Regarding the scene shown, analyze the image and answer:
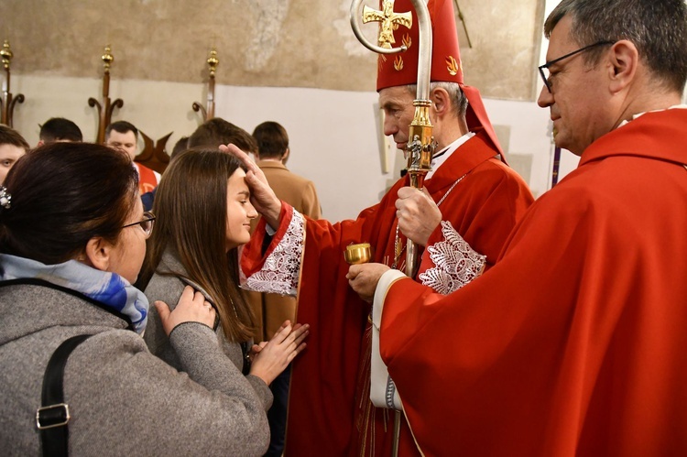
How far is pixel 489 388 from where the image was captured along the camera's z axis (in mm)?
1199

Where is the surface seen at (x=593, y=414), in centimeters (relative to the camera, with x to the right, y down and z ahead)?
(48, 36, 117)

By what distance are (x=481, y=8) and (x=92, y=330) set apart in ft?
15.8

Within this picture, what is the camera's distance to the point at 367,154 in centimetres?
531

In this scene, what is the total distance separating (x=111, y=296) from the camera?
125 centimetres

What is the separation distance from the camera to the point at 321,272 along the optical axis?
213 cm

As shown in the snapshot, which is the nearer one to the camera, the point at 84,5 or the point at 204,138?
the point at 204,138

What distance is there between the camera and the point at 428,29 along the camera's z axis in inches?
65.7

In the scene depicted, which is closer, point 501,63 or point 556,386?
point 556,386

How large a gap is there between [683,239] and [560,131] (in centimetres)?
42

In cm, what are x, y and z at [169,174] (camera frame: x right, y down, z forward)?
(-53, -16, 185)

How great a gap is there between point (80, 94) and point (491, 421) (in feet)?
17.4

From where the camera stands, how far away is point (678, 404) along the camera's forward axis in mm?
1118

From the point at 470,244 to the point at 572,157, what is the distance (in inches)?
149

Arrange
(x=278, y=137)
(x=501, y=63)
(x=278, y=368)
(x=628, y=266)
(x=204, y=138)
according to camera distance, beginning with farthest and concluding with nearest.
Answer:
(x=501, y=63) > (x=278, y=137) > (x=204, y=138) > (x=278, y=368) > (x=628, y=266)

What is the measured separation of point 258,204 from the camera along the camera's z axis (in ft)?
7.00

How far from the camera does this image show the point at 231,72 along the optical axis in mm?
5418

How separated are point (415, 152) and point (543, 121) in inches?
151

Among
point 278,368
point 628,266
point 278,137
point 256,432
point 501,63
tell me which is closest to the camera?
point 628,266

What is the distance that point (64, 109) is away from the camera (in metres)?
5.52

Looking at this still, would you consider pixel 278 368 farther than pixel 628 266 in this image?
Yes

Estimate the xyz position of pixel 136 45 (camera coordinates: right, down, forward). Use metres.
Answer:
(-1.83, -1.62, 5.43)

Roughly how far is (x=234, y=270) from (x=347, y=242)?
0.40 metres
